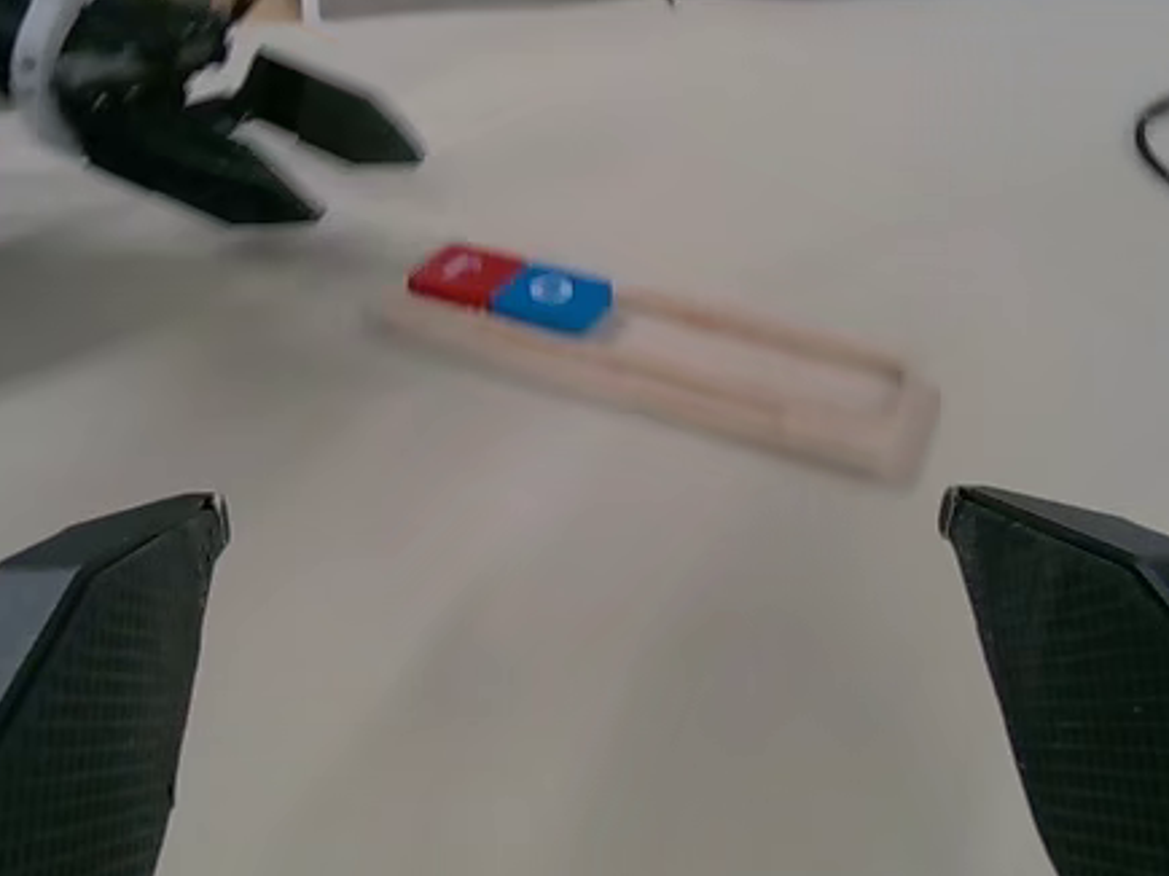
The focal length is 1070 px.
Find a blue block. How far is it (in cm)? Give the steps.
Pixel: (549, 296)
Opposite edges: (505, 286), (607, 311)
Size in pixels = √((607 − 505)² + (311 − 286)²) = 105 px
Real size ≈ 3.5 cm
Distance from the camera = focal length × real size ÷ size in pixels = 1070 × 3.5 ÷ 105 = 35.7 cm
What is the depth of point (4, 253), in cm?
39.9
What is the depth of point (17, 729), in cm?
6.2
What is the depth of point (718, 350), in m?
0.334
